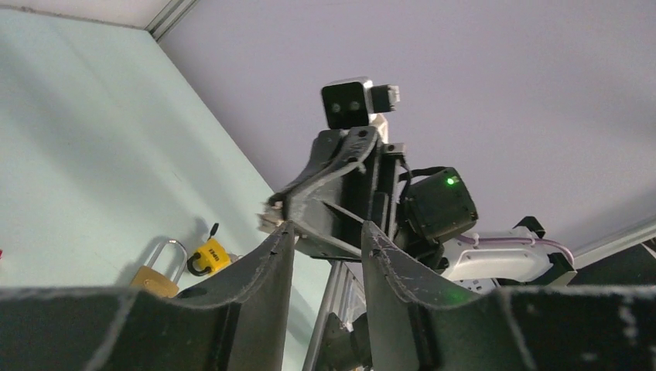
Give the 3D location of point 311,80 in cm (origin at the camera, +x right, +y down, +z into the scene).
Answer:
(-4.5, -24.5, 77.5)

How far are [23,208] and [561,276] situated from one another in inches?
24.98

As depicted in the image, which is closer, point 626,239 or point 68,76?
point 68,76

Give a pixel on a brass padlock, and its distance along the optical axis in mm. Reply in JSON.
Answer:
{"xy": [153, 272], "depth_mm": 414}

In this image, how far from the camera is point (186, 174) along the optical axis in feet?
1.937

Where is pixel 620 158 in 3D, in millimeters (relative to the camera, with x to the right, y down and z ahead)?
(644, -62, 733)

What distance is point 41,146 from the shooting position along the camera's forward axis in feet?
1.305

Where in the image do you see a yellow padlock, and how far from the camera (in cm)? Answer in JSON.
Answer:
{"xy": [208, 256], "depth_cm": 49.3}

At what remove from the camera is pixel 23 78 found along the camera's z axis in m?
0.428

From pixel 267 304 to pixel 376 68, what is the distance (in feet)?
2.400

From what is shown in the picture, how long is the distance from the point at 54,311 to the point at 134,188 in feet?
1.693

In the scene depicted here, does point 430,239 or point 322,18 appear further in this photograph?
point 322,18

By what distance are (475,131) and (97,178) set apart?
727mm

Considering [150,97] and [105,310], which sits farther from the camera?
[150,97]

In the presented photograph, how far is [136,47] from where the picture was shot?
0.670m

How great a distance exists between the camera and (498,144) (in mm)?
761

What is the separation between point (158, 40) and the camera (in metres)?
0.793

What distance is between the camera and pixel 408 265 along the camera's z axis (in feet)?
0.305

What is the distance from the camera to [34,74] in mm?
443
